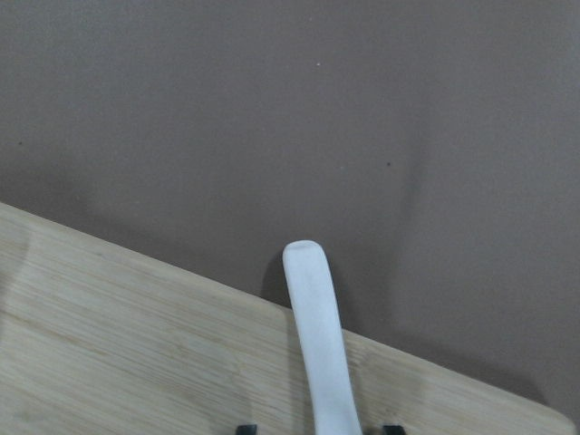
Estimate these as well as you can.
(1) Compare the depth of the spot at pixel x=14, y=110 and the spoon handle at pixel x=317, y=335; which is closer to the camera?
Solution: spoon handle at pixel x=317, y=335
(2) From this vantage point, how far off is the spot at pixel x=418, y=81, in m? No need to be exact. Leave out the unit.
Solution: 0.18
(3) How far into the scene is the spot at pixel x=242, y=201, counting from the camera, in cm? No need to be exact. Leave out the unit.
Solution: 18
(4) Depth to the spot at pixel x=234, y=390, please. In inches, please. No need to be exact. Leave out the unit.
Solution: 6
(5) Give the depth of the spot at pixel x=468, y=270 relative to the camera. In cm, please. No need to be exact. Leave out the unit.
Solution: 17
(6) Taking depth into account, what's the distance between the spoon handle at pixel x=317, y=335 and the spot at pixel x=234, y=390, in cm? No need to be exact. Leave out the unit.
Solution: 4
